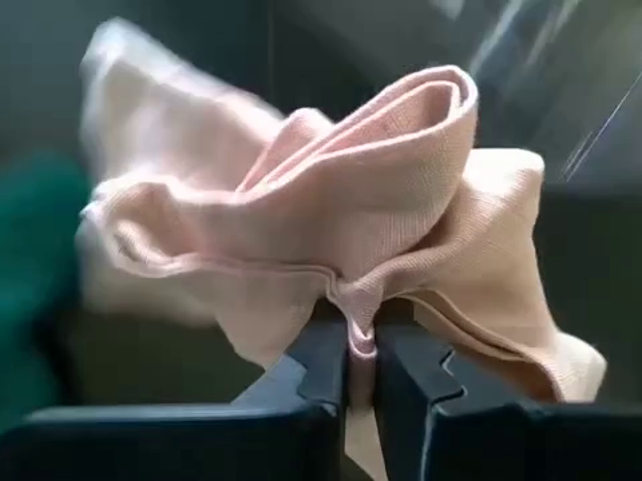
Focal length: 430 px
Order the soft pale pink towel at (x=324, y=213) and point (x=637, y=95) by distance to the camera: which is closest?
Answer:
The soft pale pink towel at (x=324, y=213).
Point (x=47, y=27) vs point (x=288, y=265), which is nearer the lens?
Answer:
Point (x=288, y=265).
depth from camera for point (x=26, y=290)
Answer:
20.7 centimetres.
From where this photo was taken, how far away is point (x=83, y=102)?
Answer:
21.4 centimetres.
Distance of point (x=173, y=50) from camera < 10 centimetres?
Answer:
Nope.
